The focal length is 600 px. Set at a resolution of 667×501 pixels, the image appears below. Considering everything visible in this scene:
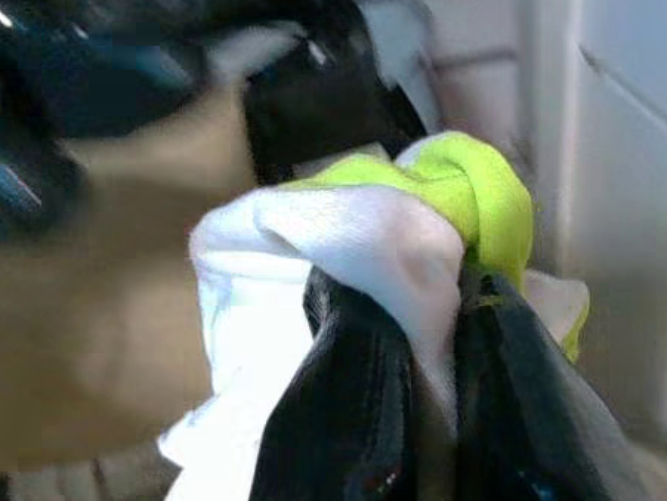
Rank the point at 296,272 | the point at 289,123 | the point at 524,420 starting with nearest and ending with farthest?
1. the point at 524,420
2. the point at 296,272
3. the point at 289,123

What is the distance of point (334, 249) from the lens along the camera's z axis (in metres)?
0.074

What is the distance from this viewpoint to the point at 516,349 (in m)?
0.065

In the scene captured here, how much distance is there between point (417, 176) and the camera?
9.5 cm

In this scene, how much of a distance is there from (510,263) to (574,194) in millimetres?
280

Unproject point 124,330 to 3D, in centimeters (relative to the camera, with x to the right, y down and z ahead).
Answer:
(-14.8, 5.7, 44.1)

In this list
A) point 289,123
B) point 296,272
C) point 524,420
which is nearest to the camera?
point 524,420

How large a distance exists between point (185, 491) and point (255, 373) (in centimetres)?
2.4

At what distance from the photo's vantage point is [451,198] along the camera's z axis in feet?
0.298

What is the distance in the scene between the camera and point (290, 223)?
0.264 feet

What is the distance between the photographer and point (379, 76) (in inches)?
15.32

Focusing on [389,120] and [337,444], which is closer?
[337,444]

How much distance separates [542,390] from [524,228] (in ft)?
0.132

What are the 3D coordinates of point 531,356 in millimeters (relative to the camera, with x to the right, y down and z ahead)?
(22, 12, 65)

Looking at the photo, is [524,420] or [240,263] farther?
[240,263]

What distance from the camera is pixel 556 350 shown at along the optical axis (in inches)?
2.66

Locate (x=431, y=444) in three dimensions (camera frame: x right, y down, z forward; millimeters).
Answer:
(11, 23, 70)

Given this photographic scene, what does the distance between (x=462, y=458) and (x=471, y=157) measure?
0.048 meters

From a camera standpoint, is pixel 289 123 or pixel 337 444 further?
pixel 289 123

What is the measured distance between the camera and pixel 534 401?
61mm

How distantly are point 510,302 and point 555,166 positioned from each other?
0.301m

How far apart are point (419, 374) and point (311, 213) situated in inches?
0.96

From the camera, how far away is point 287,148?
15.78 inches
